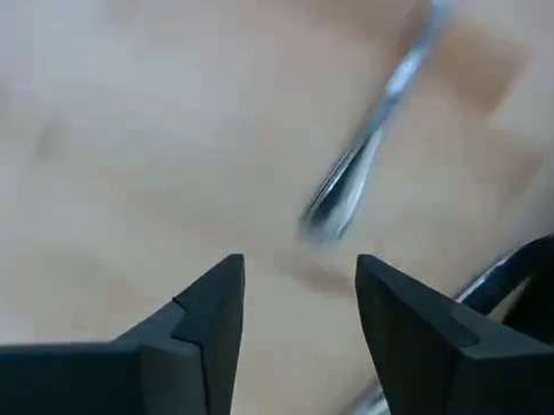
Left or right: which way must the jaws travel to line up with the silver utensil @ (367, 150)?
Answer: right
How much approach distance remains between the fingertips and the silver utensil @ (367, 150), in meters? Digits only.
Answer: 0.060
